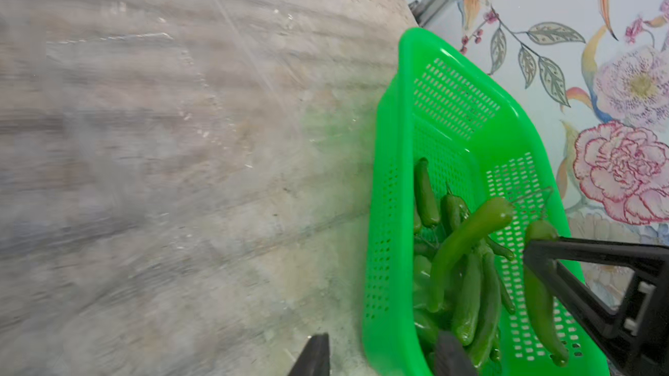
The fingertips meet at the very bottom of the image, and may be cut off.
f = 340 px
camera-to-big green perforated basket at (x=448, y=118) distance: 19.4 inches
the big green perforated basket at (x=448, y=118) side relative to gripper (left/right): right
